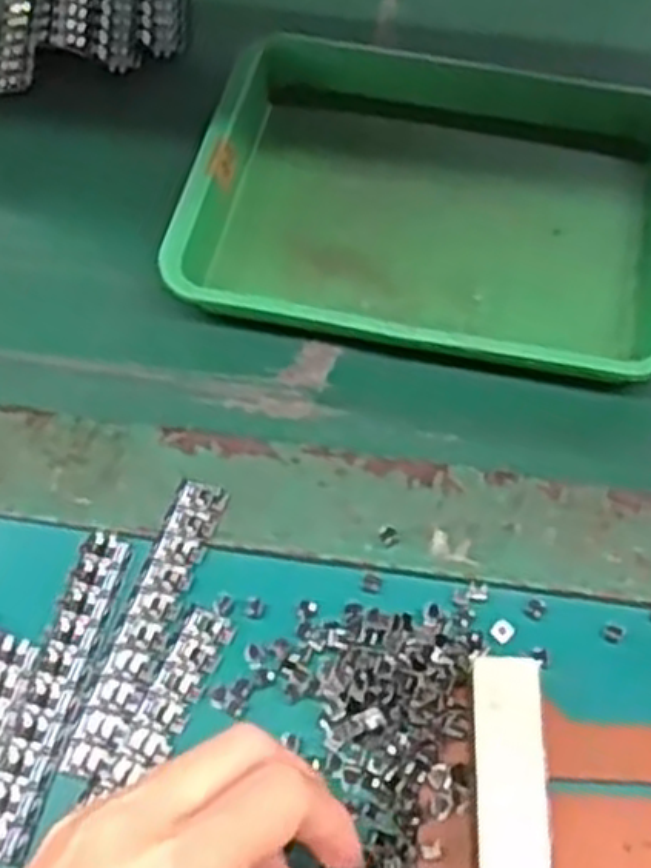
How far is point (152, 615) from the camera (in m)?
0.357
